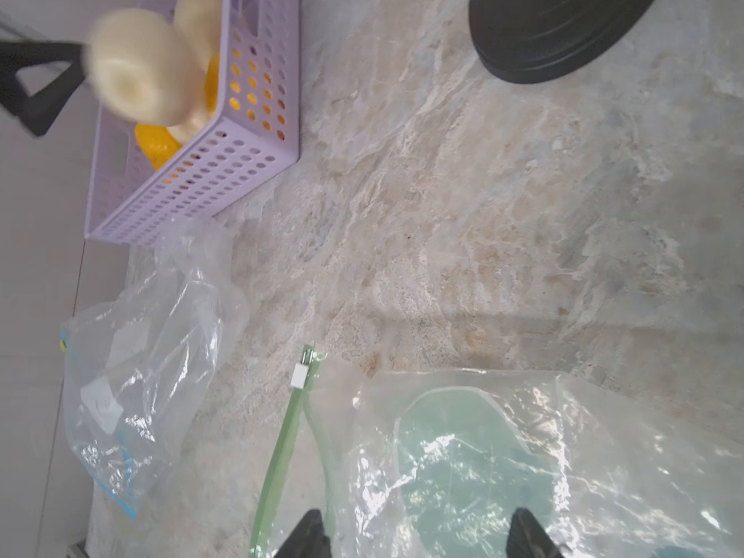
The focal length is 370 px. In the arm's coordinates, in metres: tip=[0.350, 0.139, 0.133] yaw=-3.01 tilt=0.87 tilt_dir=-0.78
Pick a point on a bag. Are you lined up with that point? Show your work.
Bag: at (476, 477)
Where the gripper would land if lowered vertically: (555, 456)
Error right in the image ≈ -0.046 m
Error up in the image ≈ -0.015 m
Image right, in the arm's axes = (cos(yaw), sin(yaw)) = (cos(-3.01), sin(-3.01)) = (-0.991, -0.131)
Image up, in the arm's axes = (-sin(yaw), cos(yaw)) = (0.131, -0.991)
Move = error right × image right + error up × image up = -0.046 × (-0.991, -0.131) + (-0.015) × (0.131, -0.991) = (0.044, 0.021) m
Target = tip + move = (0.350, 0.139) + (0.044, 0.021) = (0.394, 0.160) m
Length of the move = √(0.044² + 0.021²) = 0.049 m
Lined up (within 0.02 m)? 0.049 ≥ 0.02, so no
